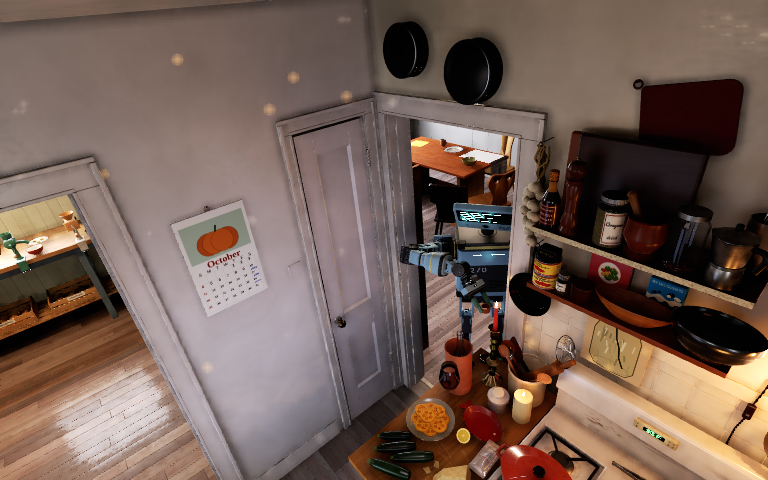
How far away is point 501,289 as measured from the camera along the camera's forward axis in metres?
2.43

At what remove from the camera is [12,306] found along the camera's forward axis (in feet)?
12.70

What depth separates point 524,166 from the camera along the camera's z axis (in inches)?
59.88

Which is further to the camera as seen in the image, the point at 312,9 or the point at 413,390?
the point at 413,390

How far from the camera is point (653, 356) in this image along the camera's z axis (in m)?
1.42

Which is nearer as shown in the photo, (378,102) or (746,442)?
(746,442)

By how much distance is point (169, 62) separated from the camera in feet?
4.69

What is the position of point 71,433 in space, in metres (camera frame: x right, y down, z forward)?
(-2.299, 1.423, 2.974)

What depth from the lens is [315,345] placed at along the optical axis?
2364 millimetres

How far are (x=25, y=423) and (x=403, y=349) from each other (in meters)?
2.95

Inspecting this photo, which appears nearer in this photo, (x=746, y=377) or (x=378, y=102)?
(x=746, y=377)

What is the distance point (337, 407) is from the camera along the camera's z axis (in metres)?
2.69

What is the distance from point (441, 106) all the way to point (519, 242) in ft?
2.17

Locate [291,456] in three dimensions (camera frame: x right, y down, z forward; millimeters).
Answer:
(-580, 1358, 2535)

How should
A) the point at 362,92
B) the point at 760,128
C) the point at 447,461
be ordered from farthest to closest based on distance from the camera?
1. the point at 362,92
2. the point at 447,461
3. the point at 760,128

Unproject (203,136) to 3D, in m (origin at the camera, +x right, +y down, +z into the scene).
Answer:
(-0.707, -0.406, 1.584)

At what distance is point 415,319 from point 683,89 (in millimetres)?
2058

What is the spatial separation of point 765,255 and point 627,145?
1.370 feet

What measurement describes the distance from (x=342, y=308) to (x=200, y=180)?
3.678 feet

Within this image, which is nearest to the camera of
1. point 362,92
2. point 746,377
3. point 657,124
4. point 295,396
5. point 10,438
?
point 657,124

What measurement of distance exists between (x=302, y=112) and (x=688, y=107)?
140.9 cm

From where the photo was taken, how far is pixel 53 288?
4.04 m

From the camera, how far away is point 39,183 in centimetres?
130.0
